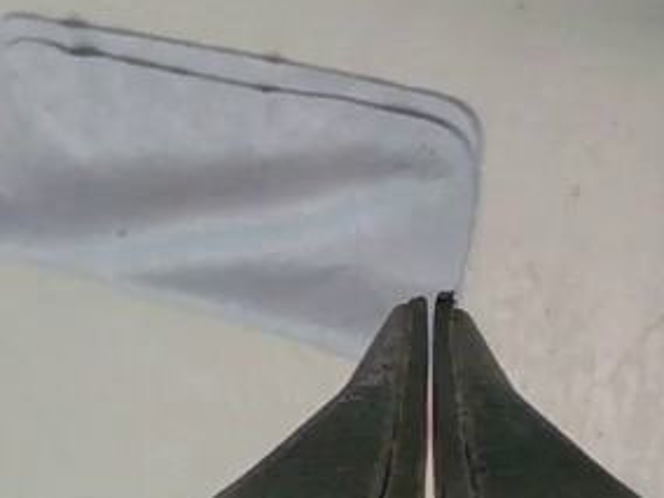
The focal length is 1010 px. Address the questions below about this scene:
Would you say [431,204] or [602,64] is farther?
[431,204]

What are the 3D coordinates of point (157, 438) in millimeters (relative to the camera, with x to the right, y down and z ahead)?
(-48, 54, 295)

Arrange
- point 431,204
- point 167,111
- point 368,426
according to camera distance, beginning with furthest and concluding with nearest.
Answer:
1. point 167,111
2. point 431,204
3. point 368,426

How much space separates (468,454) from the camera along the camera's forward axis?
0.09 m

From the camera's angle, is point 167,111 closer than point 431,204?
No

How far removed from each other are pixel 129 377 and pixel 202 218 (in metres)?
0.06

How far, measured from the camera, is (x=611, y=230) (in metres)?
0.21

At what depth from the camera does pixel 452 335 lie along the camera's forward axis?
0.13 m

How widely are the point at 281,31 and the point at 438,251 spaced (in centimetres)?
6.3

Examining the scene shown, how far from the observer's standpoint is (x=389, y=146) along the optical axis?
23.0 cm

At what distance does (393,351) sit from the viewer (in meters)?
0.12

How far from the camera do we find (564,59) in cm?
20.4

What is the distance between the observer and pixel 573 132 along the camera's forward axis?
0.21m

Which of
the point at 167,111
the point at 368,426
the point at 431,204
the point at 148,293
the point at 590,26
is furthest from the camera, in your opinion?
the point at 148,293

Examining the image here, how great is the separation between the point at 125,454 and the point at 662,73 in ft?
0.63

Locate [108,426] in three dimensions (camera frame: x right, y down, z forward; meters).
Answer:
(-0.064, 0.051, 0.304)

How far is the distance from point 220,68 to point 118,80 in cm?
3.2

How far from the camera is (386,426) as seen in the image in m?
0.10

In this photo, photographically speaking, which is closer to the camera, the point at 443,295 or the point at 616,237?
the point at 616,237

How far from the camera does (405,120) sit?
0.23 m

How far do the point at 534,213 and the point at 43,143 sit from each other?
0.14 meters

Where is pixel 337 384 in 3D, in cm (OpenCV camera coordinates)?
(0.2, 3.4, 25.8)
